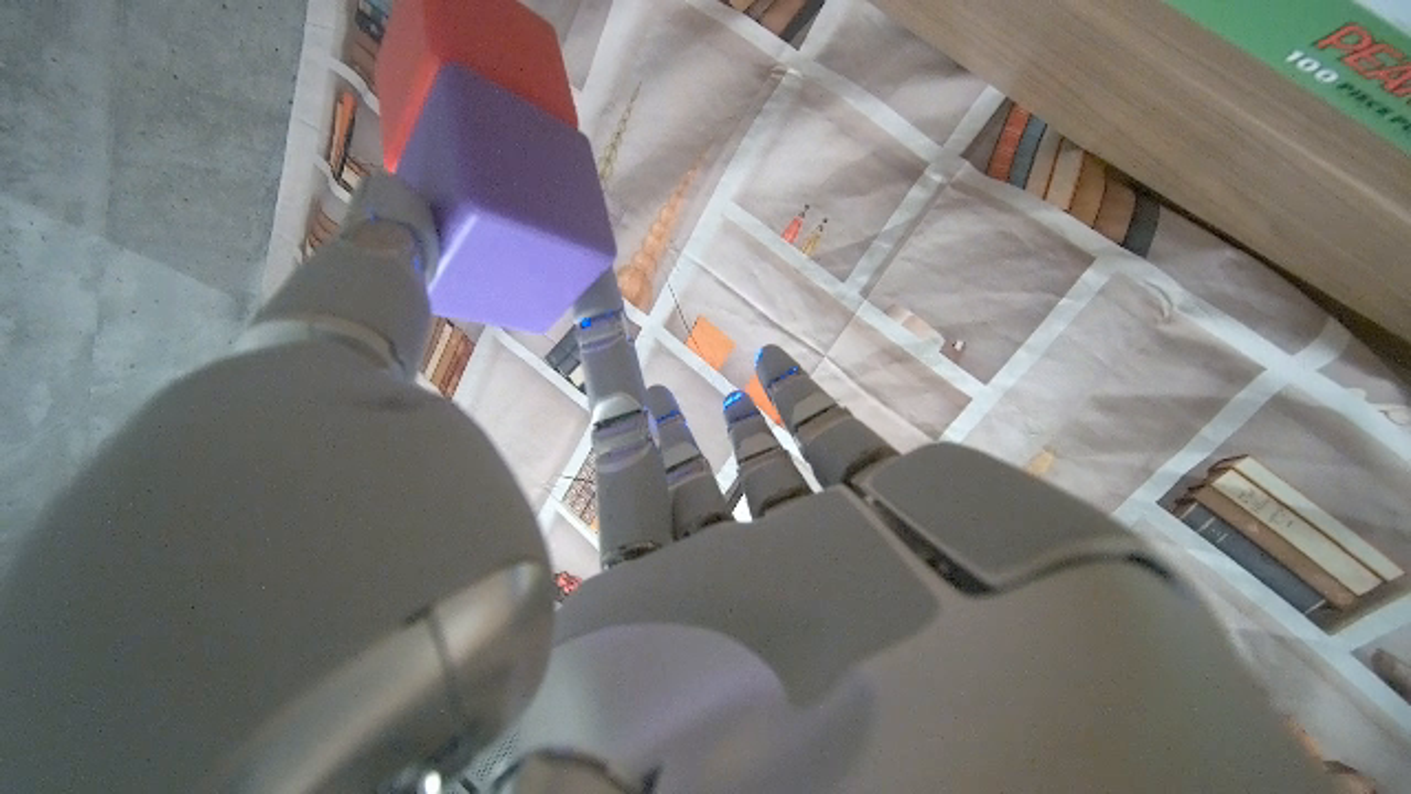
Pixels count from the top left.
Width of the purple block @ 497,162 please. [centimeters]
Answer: 4.2 centimeters.
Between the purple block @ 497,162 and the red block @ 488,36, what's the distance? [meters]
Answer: 0.039 meters.
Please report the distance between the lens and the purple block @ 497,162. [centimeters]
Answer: 11.4 centimeters.
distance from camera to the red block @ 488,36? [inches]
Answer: 5.0 inches.
